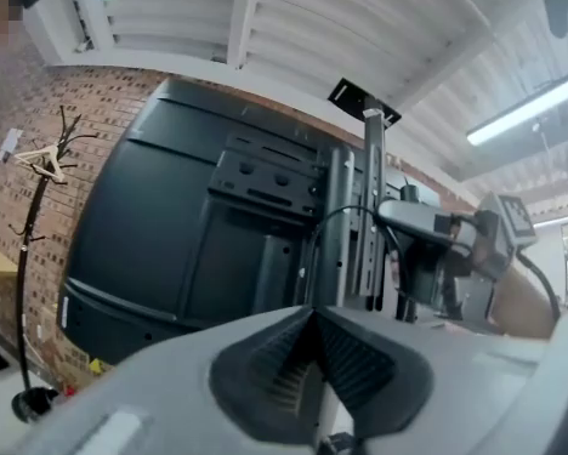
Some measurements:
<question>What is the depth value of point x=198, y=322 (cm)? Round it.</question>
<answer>31 cm</answer>
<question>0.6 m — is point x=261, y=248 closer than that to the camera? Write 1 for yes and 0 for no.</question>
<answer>1</answer>
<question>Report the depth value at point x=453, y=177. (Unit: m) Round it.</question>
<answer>2.03 m</answer>
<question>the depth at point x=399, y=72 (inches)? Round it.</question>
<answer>43 in</answer>
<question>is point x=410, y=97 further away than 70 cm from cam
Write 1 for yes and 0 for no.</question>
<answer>1</answer>
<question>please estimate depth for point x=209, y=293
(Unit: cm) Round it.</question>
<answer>33 cm</answer>
